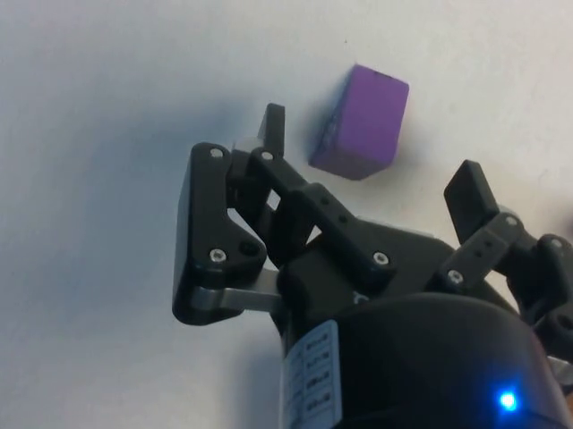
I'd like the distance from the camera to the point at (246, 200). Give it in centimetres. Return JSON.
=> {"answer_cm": 18.4}
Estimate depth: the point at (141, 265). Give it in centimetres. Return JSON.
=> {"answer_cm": 33.6}
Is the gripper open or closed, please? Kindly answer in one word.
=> Open
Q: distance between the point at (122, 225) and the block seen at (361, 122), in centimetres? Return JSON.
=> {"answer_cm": 15.2}
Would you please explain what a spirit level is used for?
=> A spirit level is used to check whether a surface is perfectly horizontal or vertical.
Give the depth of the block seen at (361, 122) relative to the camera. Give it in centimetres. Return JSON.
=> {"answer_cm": 25.5}
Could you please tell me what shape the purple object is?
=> A rectangular block
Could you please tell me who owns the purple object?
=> The photo can't tell me that.
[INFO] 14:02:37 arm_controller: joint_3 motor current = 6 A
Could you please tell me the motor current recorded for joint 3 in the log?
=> 6 A
